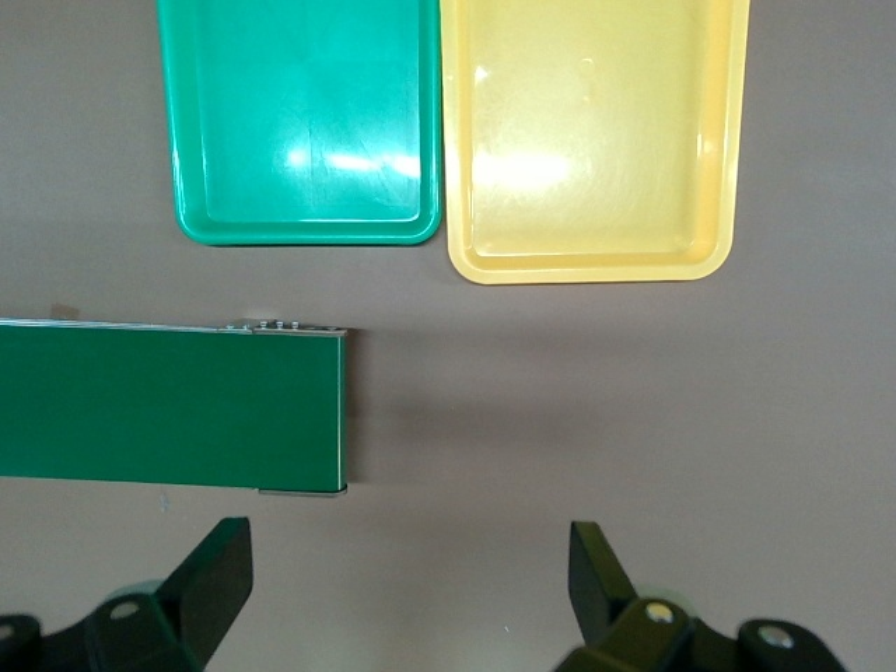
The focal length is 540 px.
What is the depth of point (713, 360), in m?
0.546
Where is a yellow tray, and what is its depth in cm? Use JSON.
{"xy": [592, 111], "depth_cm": 50.6}
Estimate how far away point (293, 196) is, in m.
0.529
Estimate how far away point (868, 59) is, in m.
0.490
